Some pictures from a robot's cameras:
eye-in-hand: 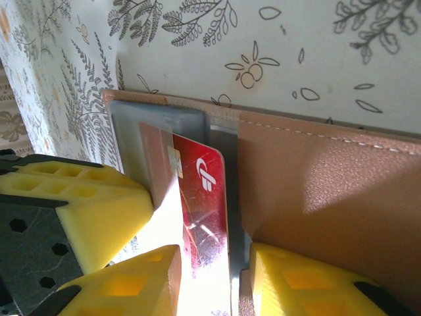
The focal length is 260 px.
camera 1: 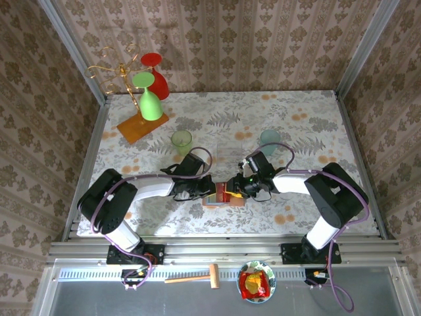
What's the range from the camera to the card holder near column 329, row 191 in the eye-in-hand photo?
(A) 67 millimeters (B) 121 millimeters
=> A
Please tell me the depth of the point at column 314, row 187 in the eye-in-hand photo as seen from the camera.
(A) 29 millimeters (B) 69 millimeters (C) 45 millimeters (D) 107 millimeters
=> B
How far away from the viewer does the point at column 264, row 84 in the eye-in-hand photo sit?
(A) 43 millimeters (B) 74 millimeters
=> B
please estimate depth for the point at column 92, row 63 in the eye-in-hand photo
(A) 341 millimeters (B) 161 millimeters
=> B
